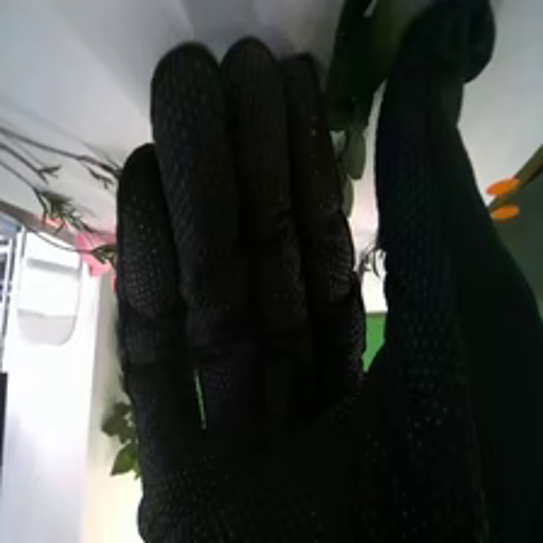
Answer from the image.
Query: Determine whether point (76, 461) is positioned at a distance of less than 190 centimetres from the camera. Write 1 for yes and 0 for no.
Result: 0
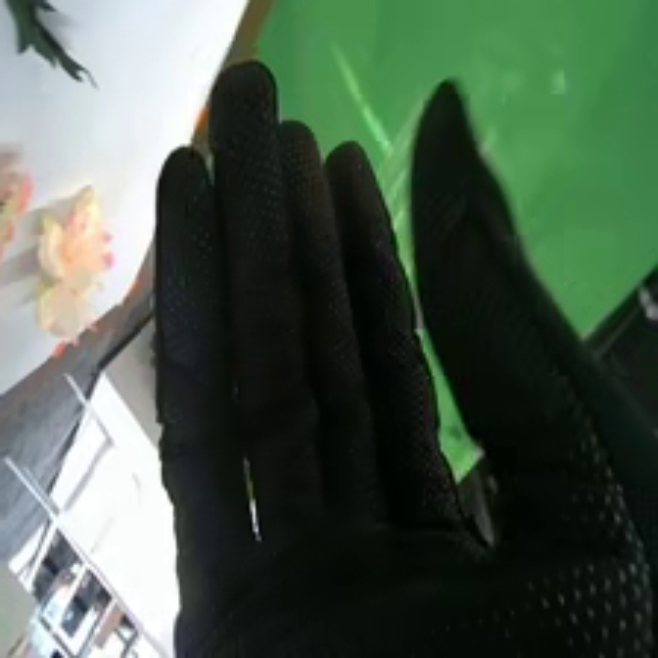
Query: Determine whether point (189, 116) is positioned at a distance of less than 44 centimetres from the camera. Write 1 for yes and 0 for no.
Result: 1
